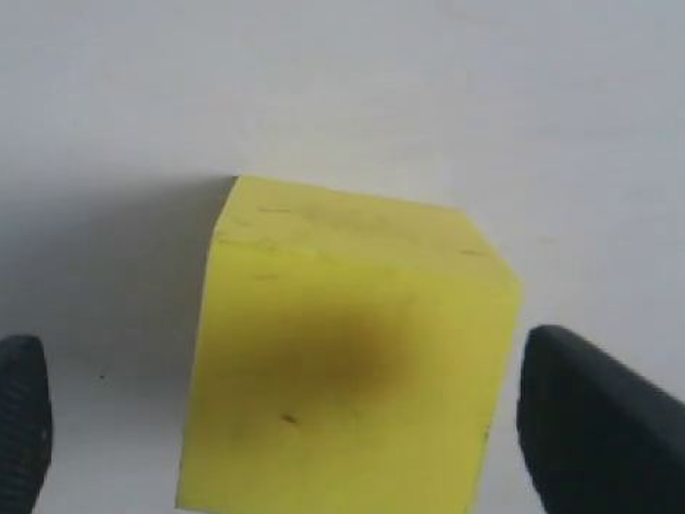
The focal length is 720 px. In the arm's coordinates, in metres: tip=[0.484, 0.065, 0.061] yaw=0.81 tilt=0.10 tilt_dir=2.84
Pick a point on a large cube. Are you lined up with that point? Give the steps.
Large cube: pixel (358, 315)
Going straight down, the gripper lands at: (287, 326)
Gap right in the image ~ 0.014 m
Gap up in the image ~ 0.003 m
Image right, in the arm's axes = (cos(yaw), sin(yaw)) = (cos(0.81), sin(0.81)) = (0.689, 0.724)
Image up, in the arm's axes = (-sin(yaw), cos(yaw)) = (-0.724, 0.689)
Move = gap right * image right + gap up * image up = 0.014 * (0.689, 0.724) + 0.003 * (-0.724, 0.689) = (0.007, 0.012) m
New position = tip + move = (0.484, 0.065) + (0.007, 0.012) = (0.491, 0.077) m
Length of the move = sqrt(0.007**2 + 0.012**2) = 0.014 m
Lined up (within 0.02 m)? 0.014 < 0.02, so yes
